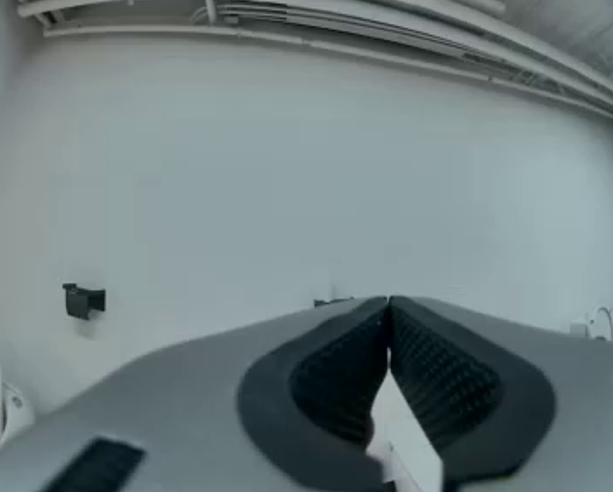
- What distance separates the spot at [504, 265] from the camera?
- 1.2 m.
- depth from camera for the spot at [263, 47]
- 1.3 m.
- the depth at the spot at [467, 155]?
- 1.3 m.
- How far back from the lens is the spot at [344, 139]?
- 1.3 m.
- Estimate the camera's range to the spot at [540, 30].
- 1.0 m.
